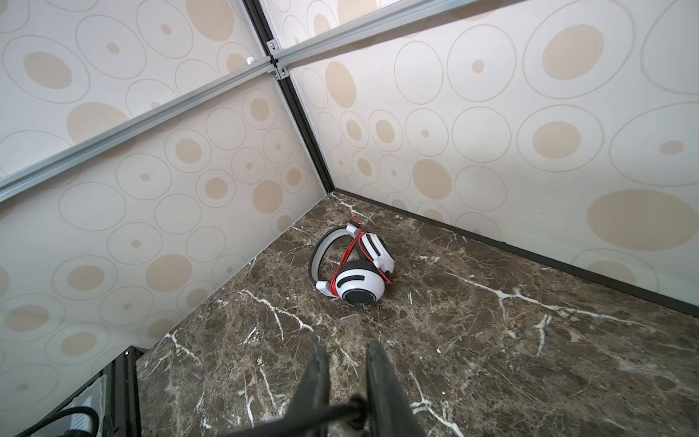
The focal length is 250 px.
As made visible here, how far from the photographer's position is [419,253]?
564 millimetres

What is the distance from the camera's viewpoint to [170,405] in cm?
49.4

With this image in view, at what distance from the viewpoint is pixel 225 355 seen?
536mm

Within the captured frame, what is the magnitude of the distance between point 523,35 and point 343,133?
470mm

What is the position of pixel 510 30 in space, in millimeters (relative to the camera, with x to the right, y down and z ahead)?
(218, -234, 331)

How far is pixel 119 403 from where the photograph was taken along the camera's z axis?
533 millimetres

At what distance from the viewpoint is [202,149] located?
0.65m

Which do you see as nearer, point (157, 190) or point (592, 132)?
point (592, 132)

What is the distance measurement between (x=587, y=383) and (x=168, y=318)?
0.92 metres

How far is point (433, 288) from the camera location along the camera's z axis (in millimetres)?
489

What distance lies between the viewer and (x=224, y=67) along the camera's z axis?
64.1cm

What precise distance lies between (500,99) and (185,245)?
0.80m

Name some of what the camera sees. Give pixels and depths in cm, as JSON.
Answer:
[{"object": "white headset", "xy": [355, 273], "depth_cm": 45.6}]

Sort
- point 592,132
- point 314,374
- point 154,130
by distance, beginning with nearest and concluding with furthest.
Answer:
point 314,374, point 592,132, point 154,130

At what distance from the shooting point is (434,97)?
46.5cm

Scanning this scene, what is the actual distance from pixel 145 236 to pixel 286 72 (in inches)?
22.03

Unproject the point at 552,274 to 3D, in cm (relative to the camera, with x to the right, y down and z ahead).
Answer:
(36.1, 9.8, 43.5)

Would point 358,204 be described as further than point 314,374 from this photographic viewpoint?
Yes
